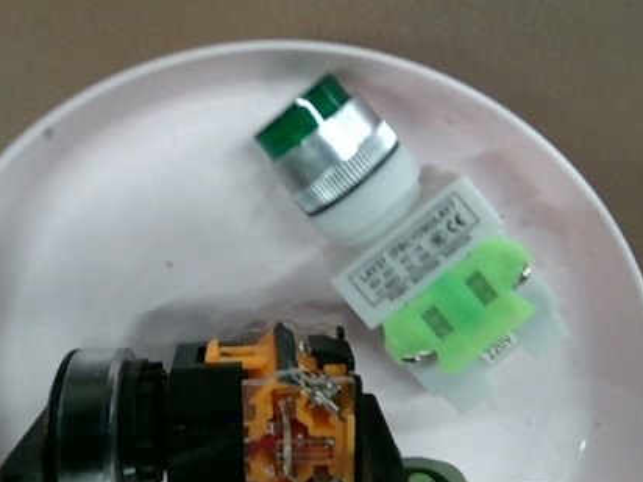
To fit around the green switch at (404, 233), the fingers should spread 4 cm.
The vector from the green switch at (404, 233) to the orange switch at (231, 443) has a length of 6 cm.
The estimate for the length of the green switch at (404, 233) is 8 cm.
